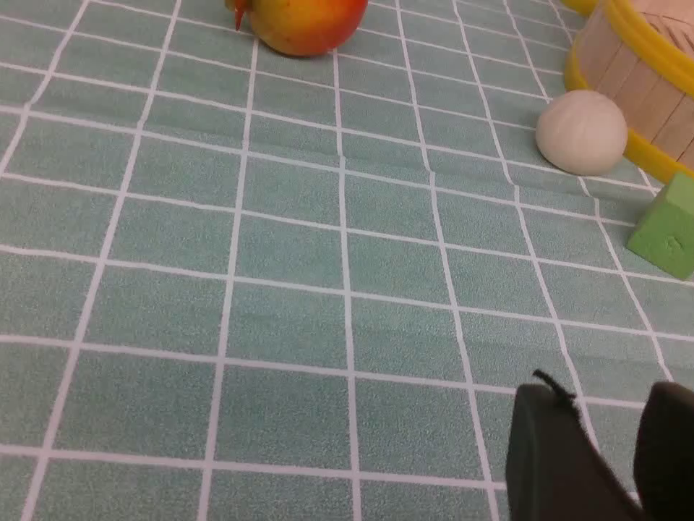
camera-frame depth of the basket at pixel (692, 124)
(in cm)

37.3 cm.

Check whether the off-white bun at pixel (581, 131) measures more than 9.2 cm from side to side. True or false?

False.

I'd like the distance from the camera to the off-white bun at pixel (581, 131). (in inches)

14.2 in.

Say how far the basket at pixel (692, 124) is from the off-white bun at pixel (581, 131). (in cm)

6.9 cm.

